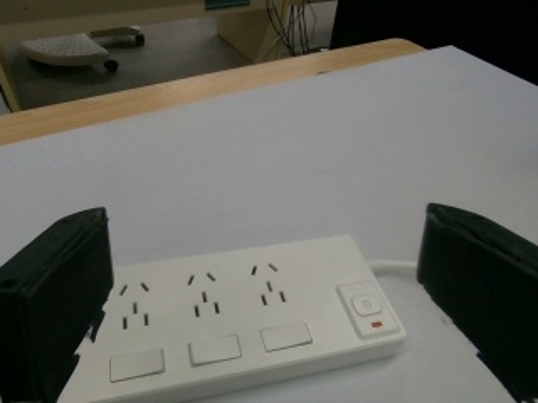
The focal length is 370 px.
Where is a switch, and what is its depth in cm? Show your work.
Position in the image: (137, 365)
Edge pixels: (110, 369), (163, 359)
Apparent size = √((163 - 110)² + (369 - 359)²) = 54 px
Physical size ≈ 2.9 cm
Depth = focal length × physical size / apparent size = 370 × 2.9 / 54 = 19.9 cm
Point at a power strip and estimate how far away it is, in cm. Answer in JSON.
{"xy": [227, 321], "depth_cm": 22.3}
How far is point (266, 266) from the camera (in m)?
0.254
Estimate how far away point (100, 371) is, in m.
0.198
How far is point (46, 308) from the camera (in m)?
0.065
